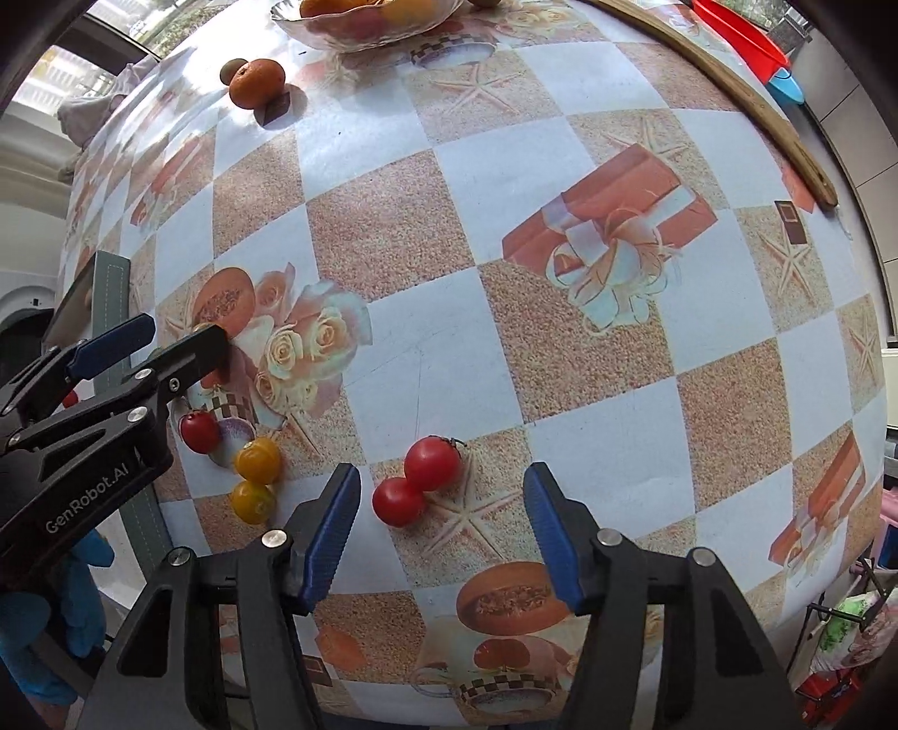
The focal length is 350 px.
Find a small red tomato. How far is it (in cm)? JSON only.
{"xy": [397, 503], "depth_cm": 12.0}
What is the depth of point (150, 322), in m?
0.14
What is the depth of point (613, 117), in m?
0.11
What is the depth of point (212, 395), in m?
0.16
